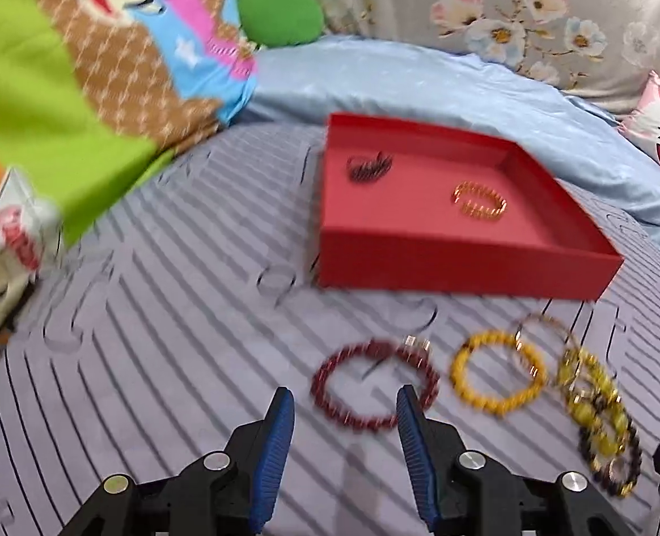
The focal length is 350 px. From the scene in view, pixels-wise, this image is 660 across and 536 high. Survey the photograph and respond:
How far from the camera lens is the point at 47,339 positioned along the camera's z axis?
7.06 inches

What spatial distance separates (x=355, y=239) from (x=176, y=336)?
0.123m

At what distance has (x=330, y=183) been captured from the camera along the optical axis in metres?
0.339

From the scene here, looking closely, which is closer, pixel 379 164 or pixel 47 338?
pixel 47 338

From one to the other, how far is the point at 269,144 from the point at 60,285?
293mm

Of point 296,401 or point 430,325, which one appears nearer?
point 296,401

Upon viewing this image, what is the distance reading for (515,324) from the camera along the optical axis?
0.218m

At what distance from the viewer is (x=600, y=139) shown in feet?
2.125

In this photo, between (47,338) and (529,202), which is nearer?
(47,338)

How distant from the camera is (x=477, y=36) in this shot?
3.153 ft

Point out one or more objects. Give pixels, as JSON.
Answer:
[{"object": "dark red bead bracelet", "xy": [375, 383]}]

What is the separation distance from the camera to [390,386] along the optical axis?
7.18 inches

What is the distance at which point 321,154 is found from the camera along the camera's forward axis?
1.305 feet

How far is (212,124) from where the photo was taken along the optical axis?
1.510ft

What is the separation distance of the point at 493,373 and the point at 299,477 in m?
0.130

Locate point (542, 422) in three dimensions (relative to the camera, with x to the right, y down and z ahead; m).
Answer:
(0.127, 0.089, 0.164)

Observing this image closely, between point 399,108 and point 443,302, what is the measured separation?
1.221 feet

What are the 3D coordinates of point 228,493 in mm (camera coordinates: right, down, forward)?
(-24, 50, 65)
